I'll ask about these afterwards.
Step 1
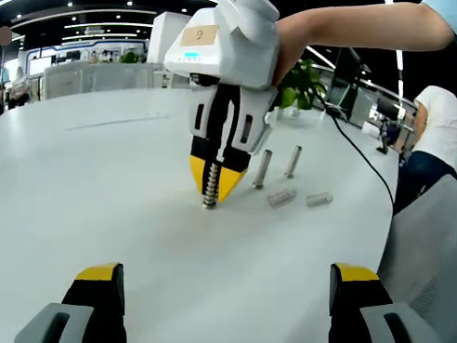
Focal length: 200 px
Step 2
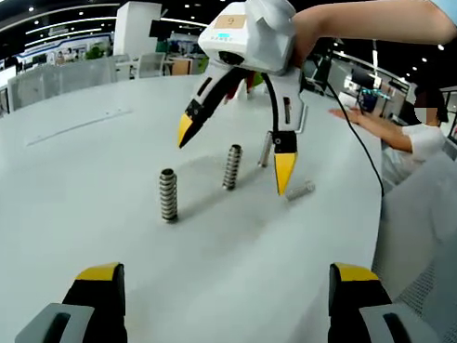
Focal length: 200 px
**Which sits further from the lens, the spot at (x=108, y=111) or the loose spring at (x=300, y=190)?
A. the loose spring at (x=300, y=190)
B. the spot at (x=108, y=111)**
B.

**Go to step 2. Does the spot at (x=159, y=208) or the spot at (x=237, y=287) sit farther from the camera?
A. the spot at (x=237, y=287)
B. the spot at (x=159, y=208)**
B.

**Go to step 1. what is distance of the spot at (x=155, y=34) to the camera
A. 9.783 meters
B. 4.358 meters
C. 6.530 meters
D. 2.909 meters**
B.

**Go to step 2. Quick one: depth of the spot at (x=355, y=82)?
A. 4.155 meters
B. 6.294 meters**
A.

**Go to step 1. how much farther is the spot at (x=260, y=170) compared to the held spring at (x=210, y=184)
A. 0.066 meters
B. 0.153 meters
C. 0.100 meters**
A.

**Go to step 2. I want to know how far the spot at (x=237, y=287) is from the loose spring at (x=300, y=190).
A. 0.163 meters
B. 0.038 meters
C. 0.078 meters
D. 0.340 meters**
A.

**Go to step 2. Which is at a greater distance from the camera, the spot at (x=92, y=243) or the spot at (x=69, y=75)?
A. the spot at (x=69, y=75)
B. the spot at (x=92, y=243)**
A.

